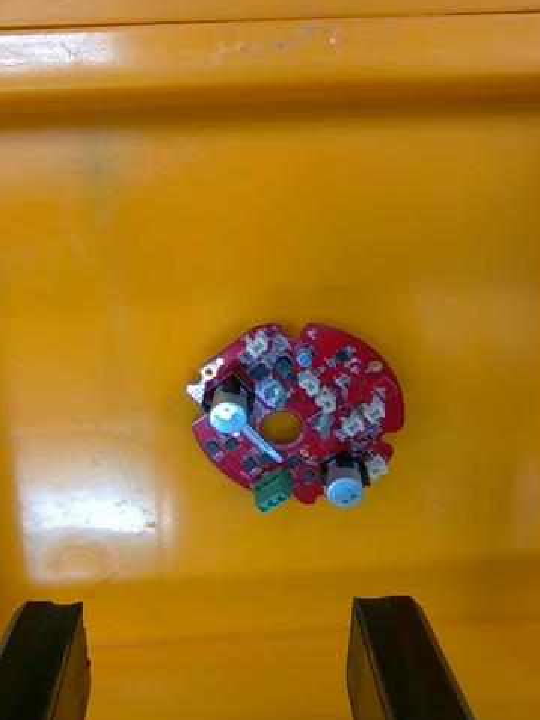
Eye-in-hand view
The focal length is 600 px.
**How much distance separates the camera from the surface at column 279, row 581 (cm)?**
Approximately 30.9 cm.

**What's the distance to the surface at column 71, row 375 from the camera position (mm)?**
251 mm or so.

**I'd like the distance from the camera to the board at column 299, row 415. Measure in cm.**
It's about 26.0 cm away.

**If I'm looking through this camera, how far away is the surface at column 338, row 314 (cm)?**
About 25.3 cm.

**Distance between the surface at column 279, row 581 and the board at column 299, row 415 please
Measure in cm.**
It comes to 10.3 cm.

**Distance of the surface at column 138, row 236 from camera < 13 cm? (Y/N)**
N

